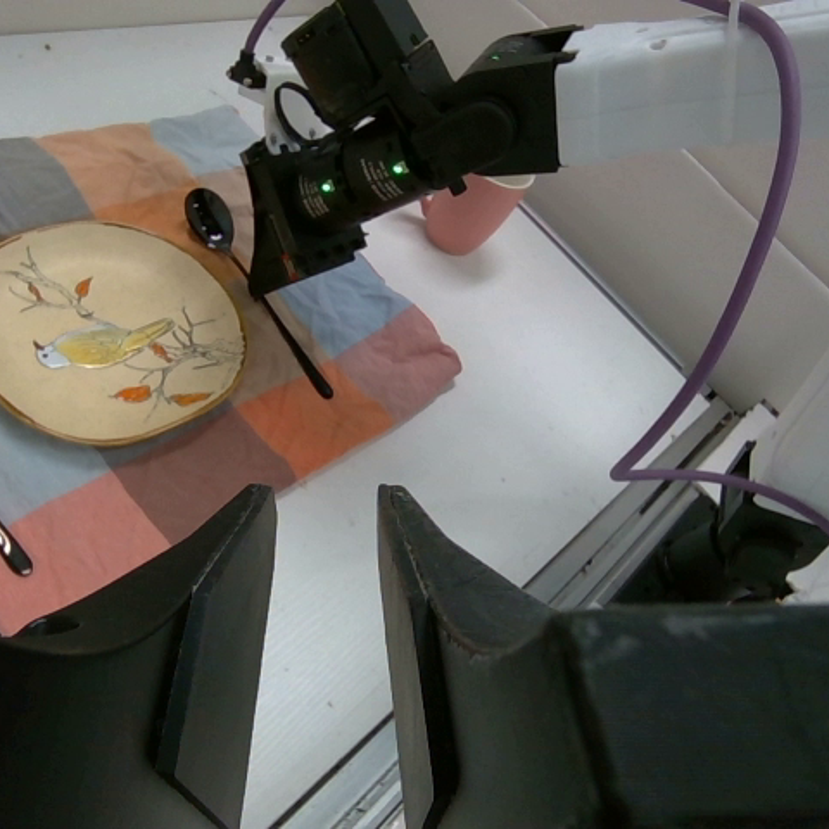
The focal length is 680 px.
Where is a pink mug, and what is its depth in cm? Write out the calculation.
Location: (460, 223)
Opposite edges: (427, 235), (533, 180)
Size in the image = √((533 - 427)² + (235 - 180)²) = 119 px
Actual size ≈ 11.6 cm
Distance from the camera = focal length × actual size / size in the image = 680 × 11.6 / 119 = 66.3 cm
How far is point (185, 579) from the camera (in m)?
0.090
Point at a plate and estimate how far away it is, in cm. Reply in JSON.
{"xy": [95, 329], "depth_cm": 49.3}
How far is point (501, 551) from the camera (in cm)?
53.2
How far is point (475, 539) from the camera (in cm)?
53.0
